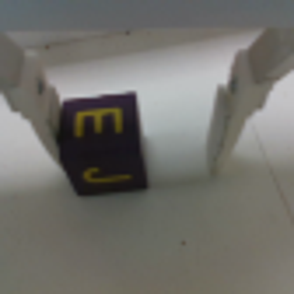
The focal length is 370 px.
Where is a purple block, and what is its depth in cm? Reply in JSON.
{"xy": [99, 138], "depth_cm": 14.3}
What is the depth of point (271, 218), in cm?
15.9
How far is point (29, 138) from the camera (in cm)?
19.5
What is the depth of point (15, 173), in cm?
18.3
